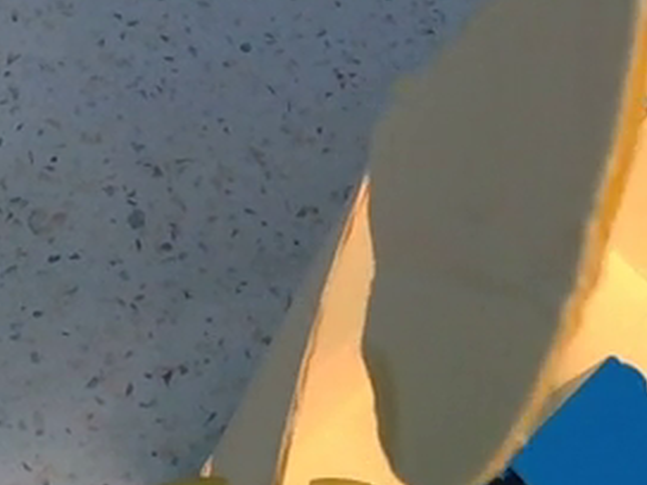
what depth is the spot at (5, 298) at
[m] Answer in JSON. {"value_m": 0.206}
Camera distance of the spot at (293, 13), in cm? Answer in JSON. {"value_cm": 26.7}
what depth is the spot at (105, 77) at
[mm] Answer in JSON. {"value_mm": 237}
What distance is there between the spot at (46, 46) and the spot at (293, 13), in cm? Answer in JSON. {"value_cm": 7.3}
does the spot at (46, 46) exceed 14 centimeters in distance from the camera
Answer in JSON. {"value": true}
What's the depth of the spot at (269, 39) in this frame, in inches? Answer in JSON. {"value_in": 10.2}
